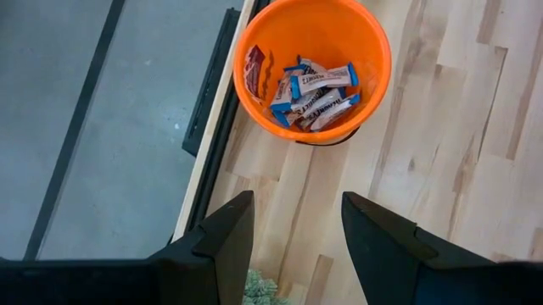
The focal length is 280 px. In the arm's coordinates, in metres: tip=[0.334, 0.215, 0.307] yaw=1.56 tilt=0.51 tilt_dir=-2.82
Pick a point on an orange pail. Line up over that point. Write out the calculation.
Orange pail: pixel (327, 36)
Spot straight below the gripper: (319, 194)
Offset right in the image ~ 0.018 m
Offset up in the image ~ 0.205 m
Image right, in the arm's axes = (cos(yaw), sin(yaw)) = (cos(1.56), sin(1.56)) = (0.011, 1.000)
Image up, in the arm's axes = (-sin(yaw), cos(yaw)) = (-1.000, 0.011)
Move = offset right * image right + offset up * image up = 0.018 * (0.011, 1.000) + 0.205 * (-1.000, 0.011) = (-0.205, 0.020) m
Target = tip + move = (0.334, 0.215) + (-0.205, 0.020) = (0.129, 0.235) m
Distance to move = sqrt((-0.205)**2 + 0.020**2) = 0.206 m
Lined up before moving (within 0.02 m)? 0.206 >= 0.02, so no
